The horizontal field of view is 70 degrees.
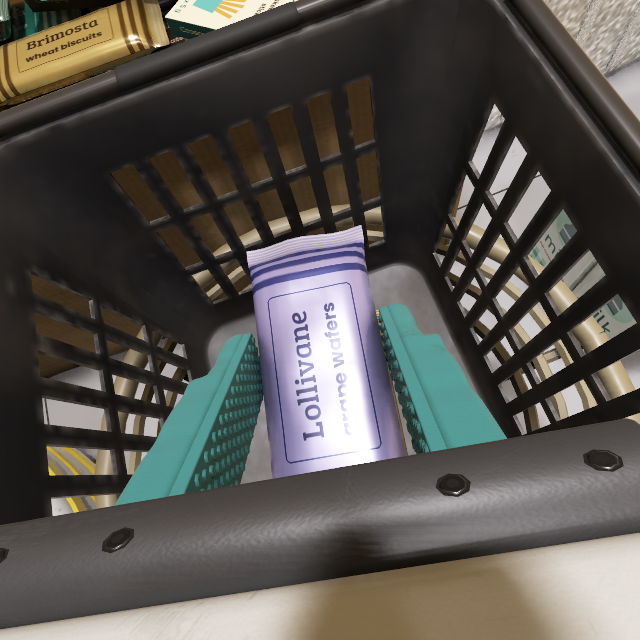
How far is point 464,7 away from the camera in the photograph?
0.231 m

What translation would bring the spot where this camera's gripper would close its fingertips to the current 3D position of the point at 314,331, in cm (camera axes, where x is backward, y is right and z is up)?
(1.3, -0.2, 0.7)

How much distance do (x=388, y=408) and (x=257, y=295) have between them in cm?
6.8

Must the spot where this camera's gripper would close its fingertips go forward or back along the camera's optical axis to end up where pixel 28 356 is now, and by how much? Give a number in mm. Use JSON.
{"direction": "forward", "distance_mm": 36}

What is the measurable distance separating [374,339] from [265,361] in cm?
4.2

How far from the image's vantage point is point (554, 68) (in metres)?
0.199

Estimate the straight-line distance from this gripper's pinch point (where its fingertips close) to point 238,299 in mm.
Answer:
232

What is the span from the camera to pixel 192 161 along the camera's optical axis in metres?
0.272

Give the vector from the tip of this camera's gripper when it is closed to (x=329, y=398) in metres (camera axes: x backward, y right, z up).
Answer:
(0.022, 0.003, -0.017)

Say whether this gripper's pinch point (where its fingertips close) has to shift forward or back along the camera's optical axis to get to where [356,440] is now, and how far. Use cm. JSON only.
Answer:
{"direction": "back", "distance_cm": 2.9}

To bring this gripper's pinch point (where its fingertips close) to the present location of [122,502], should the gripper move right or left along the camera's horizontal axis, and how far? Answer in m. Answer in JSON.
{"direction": "left", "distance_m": 0.041}

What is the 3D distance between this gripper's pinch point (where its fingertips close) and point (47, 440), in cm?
13.7

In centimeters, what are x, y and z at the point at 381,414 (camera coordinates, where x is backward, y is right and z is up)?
(-16.0, 2.2, -3.3)

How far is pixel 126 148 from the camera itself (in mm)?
252

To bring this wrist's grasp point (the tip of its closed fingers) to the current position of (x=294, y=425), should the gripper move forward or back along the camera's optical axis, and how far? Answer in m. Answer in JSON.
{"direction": "back", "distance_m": 0.023}

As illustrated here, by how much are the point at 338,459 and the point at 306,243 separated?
9.2 cm

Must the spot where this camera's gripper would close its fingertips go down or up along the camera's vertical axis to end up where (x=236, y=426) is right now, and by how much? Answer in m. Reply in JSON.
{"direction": "down", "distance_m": 0.021}

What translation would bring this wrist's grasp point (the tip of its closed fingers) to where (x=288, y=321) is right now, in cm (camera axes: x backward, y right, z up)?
(0.9, -1.2, 1.0)

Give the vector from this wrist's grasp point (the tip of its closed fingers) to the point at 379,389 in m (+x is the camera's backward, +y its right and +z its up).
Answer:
(0.022, 0.021, -0.014)

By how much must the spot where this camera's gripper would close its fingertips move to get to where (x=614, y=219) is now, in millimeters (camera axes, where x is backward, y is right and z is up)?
(-1, 120, 52)
